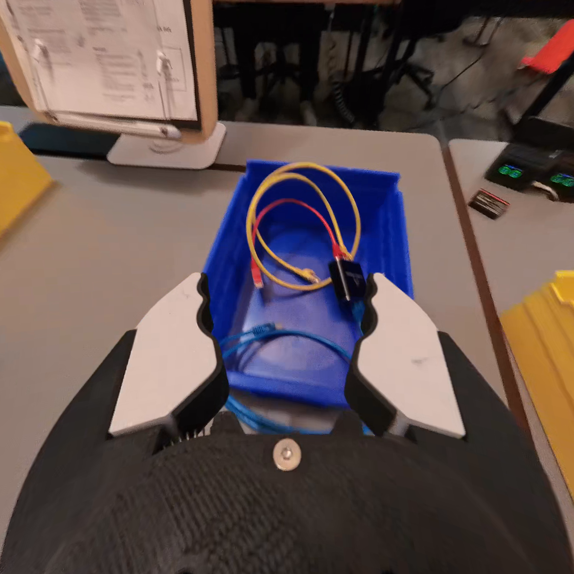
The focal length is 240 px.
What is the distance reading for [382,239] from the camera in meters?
0.33

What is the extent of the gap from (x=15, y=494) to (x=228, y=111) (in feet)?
7.56

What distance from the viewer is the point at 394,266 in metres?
0.28

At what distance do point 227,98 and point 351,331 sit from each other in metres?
2.38

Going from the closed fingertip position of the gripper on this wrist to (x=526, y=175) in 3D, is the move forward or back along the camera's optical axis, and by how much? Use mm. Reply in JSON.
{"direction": "forward", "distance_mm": 288}

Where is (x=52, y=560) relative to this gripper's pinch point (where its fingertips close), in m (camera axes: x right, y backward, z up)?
(-0.039, 0.105, -0.053)

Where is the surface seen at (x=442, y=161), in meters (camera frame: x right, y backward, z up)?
(0.318, -0.491, 0.257)

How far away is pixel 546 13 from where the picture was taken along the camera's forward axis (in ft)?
3.54

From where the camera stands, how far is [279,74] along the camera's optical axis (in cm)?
192.6

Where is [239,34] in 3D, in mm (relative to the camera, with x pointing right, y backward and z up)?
(-284, -1450, 1519)

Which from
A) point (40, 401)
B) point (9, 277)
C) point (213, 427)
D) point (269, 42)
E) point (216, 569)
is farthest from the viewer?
point (269, 42)

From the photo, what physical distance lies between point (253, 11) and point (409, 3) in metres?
0.76

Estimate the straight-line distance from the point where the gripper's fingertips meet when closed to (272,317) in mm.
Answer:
197

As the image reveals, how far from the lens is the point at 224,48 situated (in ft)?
7.54

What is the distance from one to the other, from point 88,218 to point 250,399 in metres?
0.42

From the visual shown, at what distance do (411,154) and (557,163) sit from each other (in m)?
0.23

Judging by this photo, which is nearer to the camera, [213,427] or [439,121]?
[213,427]

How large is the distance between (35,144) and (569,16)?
6.850 feet

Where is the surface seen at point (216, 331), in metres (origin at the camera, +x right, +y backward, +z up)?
(-0.084, -0.285, -0.053)

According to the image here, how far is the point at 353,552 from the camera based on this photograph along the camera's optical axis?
3.8cm

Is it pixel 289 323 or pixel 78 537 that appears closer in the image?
pixel 78 537

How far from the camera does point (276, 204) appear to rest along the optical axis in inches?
14.04

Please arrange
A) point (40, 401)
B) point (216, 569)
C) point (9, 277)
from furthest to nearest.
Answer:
1. point (9, 277)
2. point (40, 401)
3. point (216, 569)

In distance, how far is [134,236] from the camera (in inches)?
16.04

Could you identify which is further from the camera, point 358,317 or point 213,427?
point 358,317

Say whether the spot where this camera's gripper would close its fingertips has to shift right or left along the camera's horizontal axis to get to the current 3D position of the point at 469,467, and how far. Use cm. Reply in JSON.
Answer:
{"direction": "right", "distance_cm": 3.9}

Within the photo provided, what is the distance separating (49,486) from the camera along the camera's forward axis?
0.159 ft
